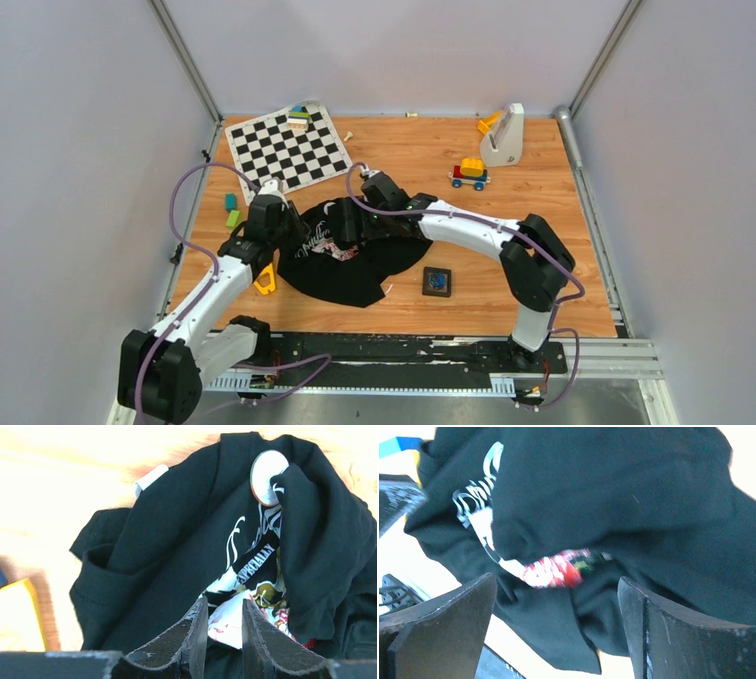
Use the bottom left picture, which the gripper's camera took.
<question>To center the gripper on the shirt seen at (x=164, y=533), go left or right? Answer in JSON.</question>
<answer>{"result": "left"}</answer>
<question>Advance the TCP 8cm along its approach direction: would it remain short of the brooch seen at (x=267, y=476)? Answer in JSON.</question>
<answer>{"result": true}</answer>
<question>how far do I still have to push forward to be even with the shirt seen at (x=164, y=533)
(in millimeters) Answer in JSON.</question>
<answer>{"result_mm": 58}</answer>
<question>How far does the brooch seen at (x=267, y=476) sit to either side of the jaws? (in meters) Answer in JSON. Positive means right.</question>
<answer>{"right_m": 0.031}</answer>
